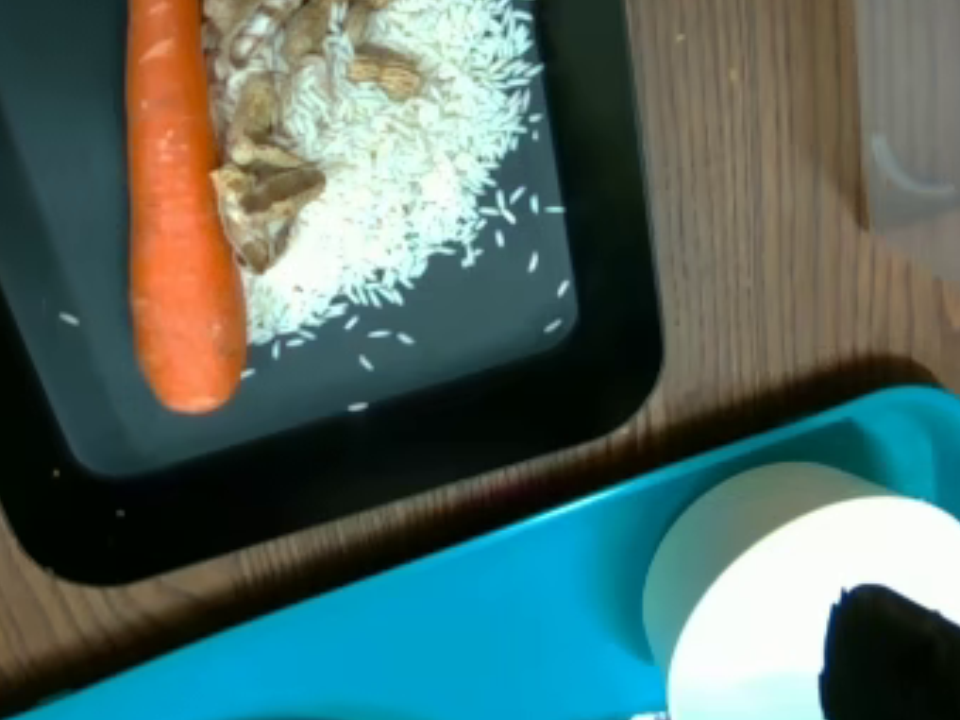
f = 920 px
To lose sight of the carrot as quickly as possible by panning, which way should the camera go, right or left? Answer: Right
Is the carrot in the direction the gripper goes when it moves left in the camera image? Answer: Yes
